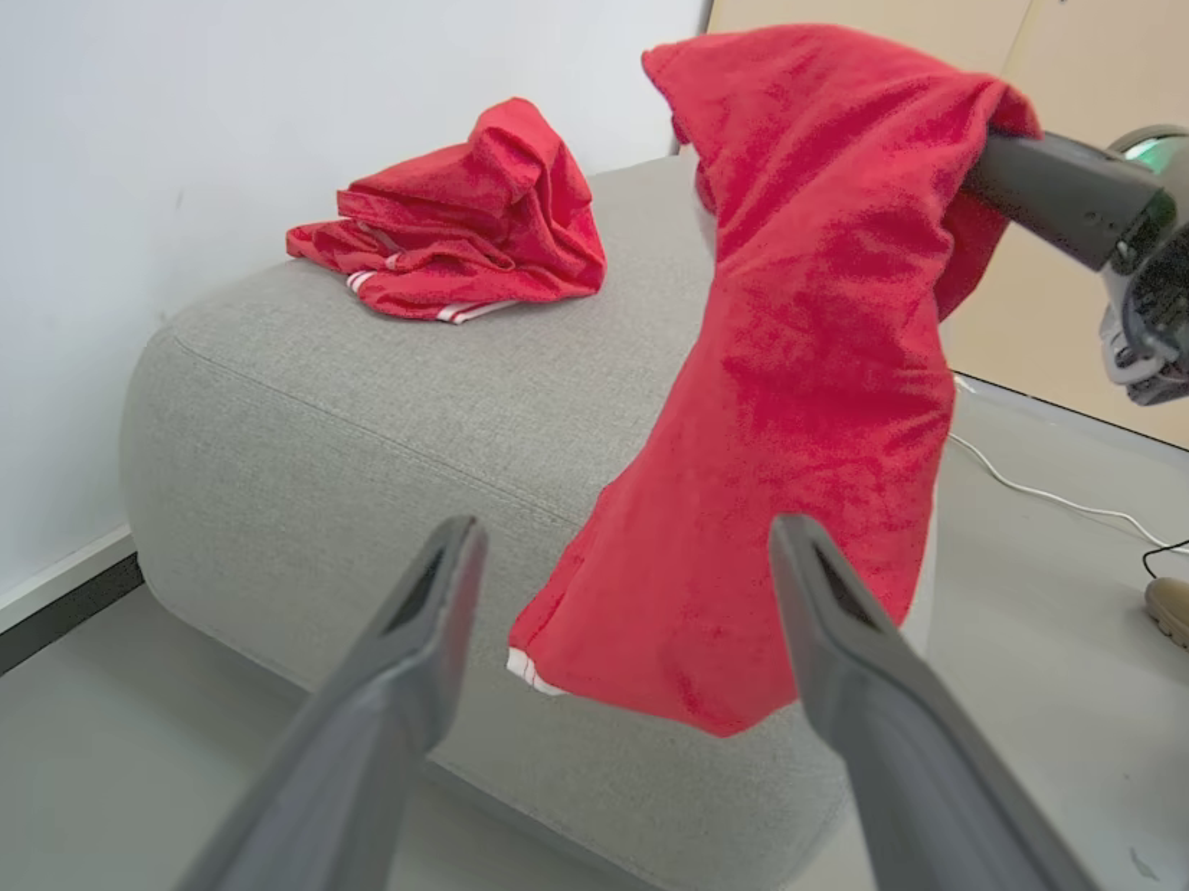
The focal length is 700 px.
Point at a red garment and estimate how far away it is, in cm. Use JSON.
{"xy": [834, 124], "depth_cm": 18.4}
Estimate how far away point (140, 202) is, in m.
0.55
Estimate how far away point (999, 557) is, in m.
1.05
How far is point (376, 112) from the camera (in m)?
0.74
